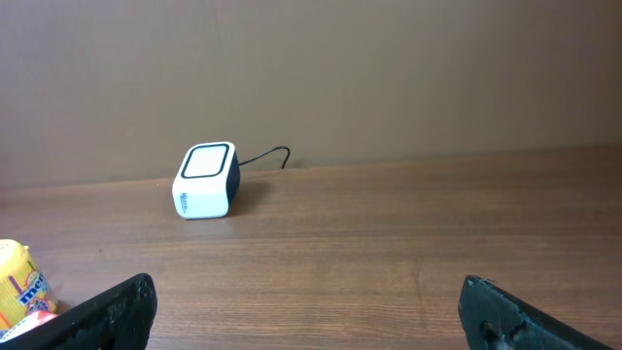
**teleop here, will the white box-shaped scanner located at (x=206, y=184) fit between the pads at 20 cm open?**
Yes

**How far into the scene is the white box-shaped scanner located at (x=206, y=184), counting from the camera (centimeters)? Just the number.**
48.9

